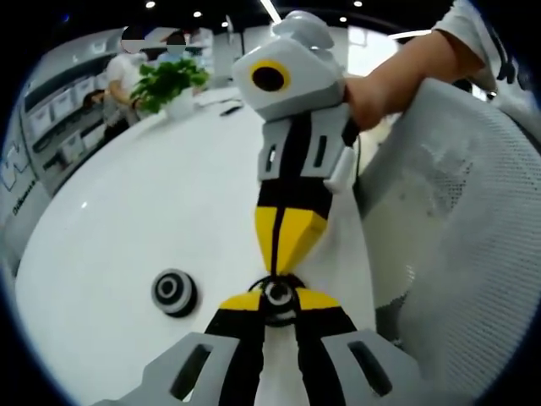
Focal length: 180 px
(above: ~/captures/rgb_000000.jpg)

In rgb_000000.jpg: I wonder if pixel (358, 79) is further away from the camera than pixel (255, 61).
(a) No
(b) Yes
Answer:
b
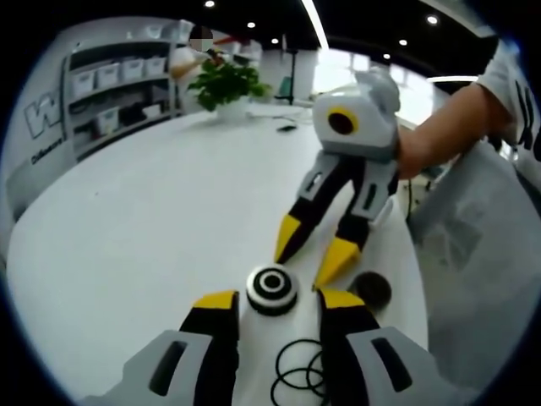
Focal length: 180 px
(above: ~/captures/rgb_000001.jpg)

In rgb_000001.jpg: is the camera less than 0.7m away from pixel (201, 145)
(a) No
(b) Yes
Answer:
b
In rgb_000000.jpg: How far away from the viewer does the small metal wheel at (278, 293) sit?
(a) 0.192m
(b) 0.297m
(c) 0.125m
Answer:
c
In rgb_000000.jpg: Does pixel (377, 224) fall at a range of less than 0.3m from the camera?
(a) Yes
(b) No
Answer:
a
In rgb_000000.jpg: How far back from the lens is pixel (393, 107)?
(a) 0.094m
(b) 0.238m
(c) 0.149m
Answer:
c
